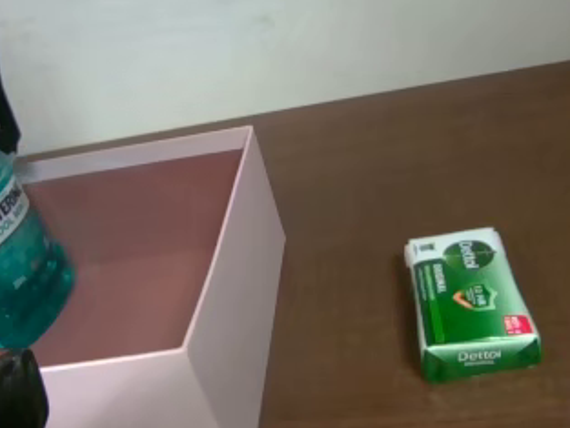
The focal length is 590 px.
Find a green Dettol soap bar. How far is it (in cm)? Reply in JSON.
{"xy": [476, 326], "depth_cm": 28.9}
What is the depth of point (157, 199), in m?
0.411
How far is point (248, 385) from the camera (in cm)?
28.7
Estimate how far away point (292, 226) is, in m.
0.442
